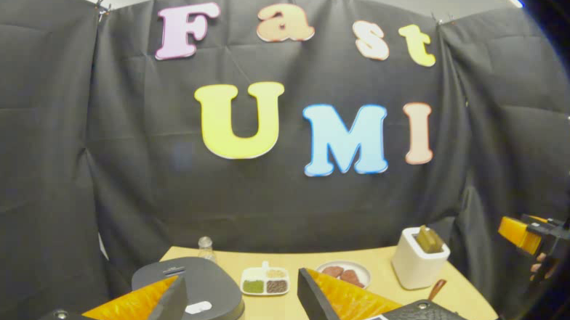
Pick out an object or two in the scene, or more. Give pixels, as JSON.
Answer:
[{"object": "rice cooker", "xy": [198, 308]}]

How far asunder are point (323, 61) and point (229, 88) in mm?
406

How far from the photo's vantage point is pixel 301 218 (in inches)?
36.58

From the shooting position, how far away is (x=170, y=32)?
788 mm

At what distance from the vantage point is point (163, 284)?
10.6 cm

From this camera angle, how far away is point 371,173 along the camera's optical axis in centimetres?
94.6

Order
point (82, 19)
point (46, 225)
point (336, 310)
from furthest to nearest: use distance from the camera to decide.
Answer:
point (82, 19), point (46, 225), point (336, 310)

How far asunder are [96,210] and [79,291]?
1.496 feet

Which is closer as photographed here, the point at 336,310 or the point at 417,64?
the point at 336,310

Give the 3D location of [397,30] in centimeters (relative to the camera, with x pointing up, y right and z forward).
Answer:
(72.0, 60.1, 89.3)

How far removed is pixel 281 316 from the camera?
0.53 m

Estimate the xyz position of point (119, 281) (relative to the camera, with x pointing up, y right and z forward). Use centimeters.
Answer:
(-72.3, -81.6, 81.5)

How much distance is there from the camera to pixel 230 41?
827mm

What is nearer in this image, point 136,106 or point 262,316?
point 262,316

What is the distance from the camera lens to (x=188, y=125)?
2.784ft

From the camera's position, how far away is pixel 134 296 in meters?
0.08

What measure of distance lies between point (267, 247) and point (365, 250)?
0.44 metres

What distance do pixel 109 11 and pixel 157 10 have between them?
32.6cm
